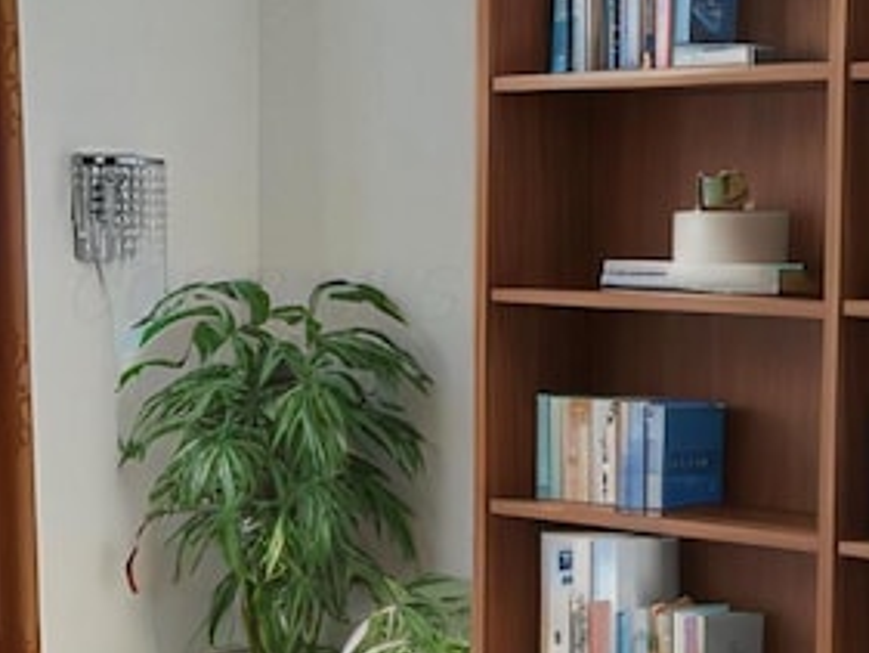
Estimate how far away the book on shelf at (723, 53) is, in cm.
419.9
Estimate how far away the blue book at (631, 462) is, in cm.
432.8
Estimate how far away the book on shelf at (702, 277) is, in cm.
421.3
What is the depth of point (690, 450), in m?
4.32
